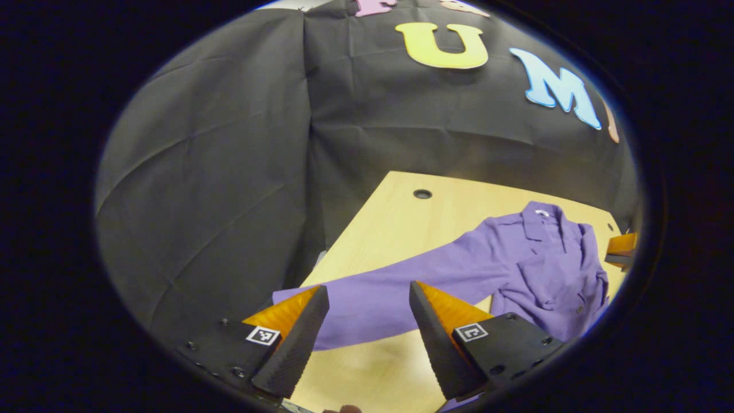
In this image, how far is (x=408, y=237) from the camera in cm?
37.2

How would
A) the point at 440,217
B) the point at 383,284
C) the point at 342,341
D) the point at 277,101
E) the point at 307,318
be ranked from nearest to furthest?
the point at 307,318, the point at 342,341, the point at 383,284, the point at 440,217, the point at 277,101

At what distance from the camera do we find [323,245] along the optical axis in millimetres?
1134

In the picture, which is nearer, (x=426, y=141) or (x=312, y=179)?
(x=426, y=141)

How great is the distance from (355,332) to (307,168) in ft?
3.012

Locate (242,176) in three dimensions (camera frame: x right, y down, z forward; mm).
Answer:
(-485, -155, 581)

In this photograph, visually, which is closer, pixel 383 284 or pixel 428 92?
pixel 383 284

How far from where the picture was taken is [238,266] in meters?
0.571

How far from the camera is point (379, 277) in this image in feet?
0.917

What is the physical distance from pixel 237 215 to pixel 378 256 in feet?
1.896

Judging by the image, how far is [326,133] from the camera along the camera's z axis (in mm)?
833

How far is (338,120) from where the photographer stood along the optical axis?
0.765m

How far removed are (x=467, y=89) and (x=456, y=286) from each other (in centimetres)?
71.7

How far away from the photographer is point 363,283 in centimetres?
27.6

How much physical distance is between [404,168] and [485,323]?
757 mm

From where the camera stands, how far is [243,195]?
597mm

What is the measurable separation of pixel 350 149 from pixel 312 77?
0.517 m

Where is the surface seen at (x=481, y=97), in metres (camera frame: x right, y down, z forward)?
(0.417, -0.471, 0.443)

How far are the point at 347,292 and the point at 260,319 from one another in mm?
199

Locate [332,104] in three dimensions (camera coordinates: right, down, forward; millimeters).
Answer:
(-169, -579, 727)

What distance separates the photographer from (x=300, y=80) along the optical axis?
2.319 feet

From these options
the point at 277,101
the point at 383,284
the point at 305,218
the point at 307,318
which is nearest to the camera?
the point at 307,318

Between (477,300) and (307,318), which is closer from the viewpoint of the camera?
(307,318)
